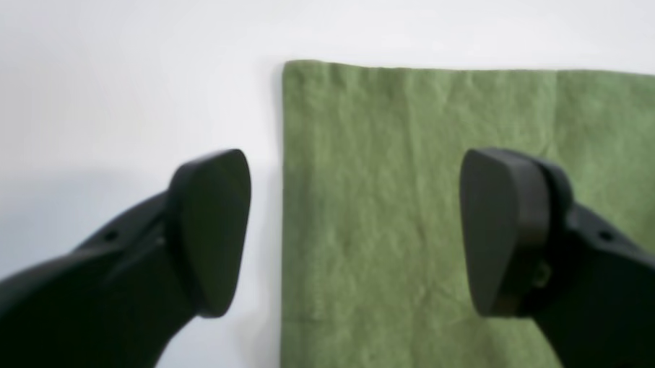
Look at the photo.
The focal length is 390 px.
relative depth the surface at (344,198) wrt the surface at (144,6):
-32 millimeters
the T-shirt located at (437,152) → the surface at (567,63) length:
75 millimeters
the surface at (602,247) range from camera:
64 millimeters
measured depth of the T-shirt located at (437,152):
167 millimeters
